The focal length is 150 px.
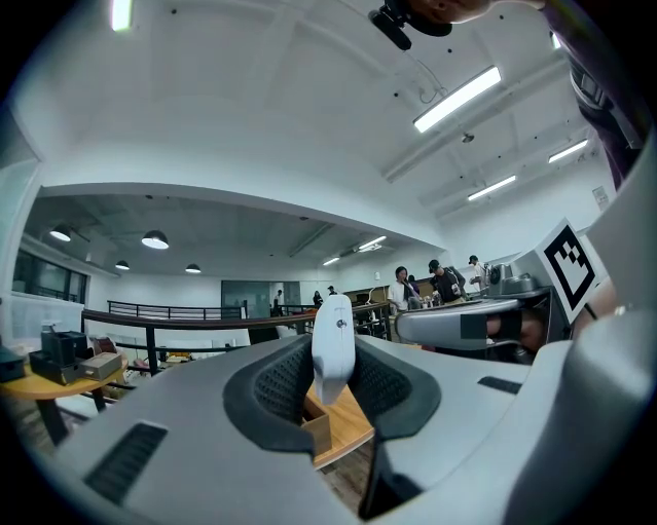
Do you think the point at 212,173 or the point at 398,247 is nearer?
the point at 212,173

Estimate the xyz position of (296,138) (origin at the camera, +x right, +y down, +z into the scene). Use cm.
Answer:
(-57.1, -220.7, 229.9)

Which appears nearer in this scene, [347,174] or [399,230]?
[347,174]

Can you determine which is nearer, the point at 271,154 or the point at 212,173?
the point at 212,173

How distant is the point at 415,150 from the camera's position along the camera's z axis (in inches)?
109.47

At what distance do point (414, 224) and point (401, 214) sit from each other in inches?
26.37

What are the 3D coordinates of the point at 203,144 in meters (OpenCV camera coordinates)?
(-1.635, -1.530, 1.400)

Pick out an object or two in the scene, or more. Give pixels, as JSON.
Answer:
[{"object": "white remote control", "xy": [333, 348]}]

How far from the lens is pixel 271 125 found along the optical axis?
81.20 inches

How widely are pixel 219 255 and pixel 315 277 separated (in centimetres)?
499.0

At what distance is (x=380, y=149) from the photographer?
2.916m

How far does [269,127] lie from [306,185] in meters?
1.295

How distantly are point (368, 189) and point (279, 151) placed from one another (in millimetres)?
1905

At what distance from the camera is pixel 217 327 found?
1211 mm

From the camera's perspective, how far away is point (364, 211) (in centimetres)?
276.9

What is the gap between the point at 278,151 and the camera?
2.016 metres

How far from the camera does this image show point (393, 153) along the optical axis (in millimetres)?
3010

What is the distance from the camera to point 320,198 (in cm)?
223.4
